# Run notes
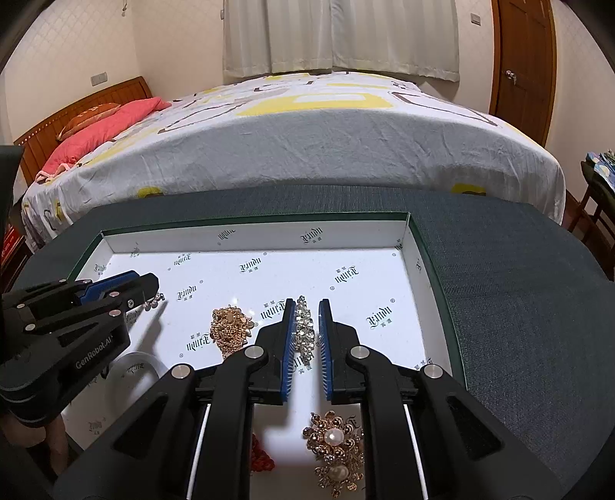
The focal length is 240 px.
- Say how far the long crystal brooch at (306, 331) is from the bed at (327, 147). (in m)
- 0.257 meters.
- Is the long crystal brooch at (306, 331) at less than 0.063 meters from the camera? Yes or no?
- No.
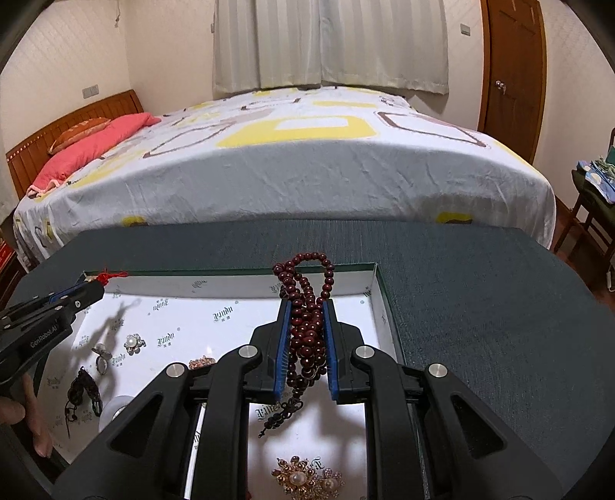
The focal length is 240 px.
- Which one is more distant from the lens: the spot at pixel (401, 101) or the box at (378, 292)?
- The spot at pixel (401, 101).
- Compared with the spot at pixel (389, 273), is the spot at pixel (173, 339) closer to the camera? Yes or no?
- Yes.
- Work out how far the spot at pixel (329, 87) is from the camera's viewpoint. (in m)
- 1.253 meters.
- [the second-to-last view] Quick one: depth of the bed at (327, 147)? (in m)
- 0.309 meters.
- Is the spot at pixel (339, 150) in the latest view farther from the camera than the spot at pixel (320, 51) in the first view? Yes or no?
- No.
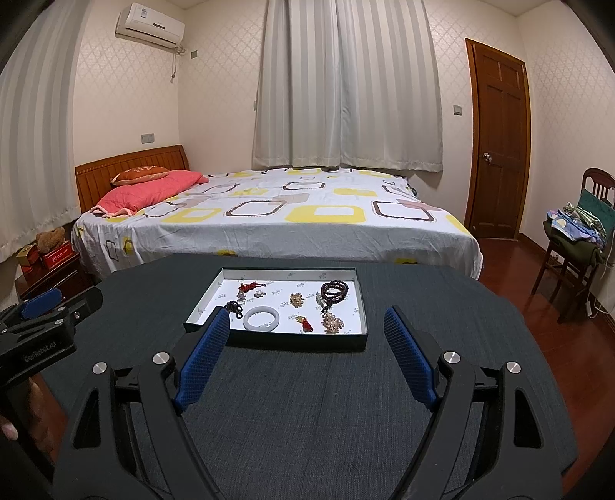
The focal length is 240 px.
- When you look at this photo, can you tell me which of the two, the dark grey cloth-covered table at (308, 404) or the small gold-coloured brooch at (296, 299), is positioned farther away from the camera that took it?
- The small gold-coloured brooch.
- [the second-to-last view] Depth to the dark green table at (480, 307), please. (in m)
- 0.179 meters.
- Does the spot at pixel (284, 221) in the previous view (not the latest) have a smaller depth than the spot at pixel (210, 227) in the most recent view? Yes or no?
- Yes.
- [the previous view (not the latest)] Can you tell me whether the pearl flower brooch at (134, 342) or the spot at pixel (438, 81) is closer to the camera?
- The pearl flower brooch at (134, 342).
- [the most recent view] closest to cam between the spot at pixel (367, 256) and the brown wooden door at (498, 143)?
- The spot at pixel (367, 256).
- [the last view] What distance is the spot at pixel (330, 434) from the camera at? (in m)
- 0.228 meters.
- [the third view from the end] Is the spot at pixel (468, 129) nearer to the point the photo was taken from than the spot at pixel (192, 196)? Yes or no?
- Yes.
